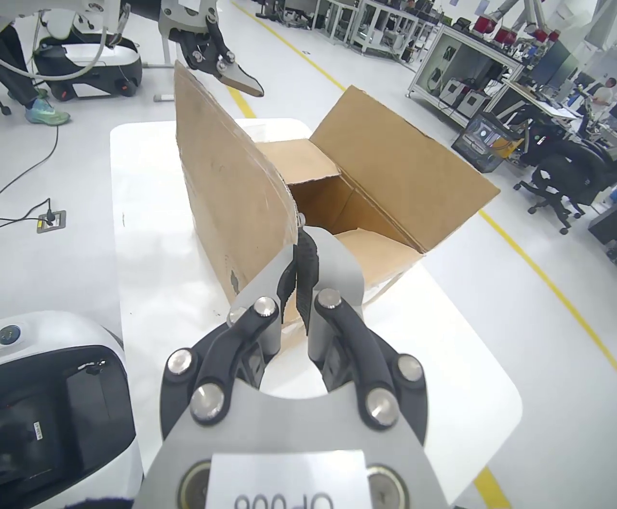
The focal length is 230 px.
Prompt: Which has the lower depth value, pixel (339, 435) or pixel (120, 94)? Answer in a sentence.
Response: When pixel (339, 435) and pixel (120, 94) are compared by distance to the camera, the closer is pixel (339, 435).

Prompt: Which has the lower depth value, pixel (157, 119) or pixel (285, 110)? Answer in a sentence.
Response: When pixel (157, 119) and pixel (285, 110) are compared by distance to the camera, the closer is pixel (157, 119).

Prompt: Which has the lower depth value, pixel (463, 200) or pixel (254, 111)? Answer in a sentence.
Response: When pixel (463, 200) and pixel (254, 111) are compared by distance to the camera, the closer is pixel (463, 200).

Prompt: Give an estimate of the distance between pixel (504, 134) and pixel (339, 435). Answer in a sentence.
Response: The actual distance between pixel (504, 134) and pixel (339, 435) is close to 9.9 ft.

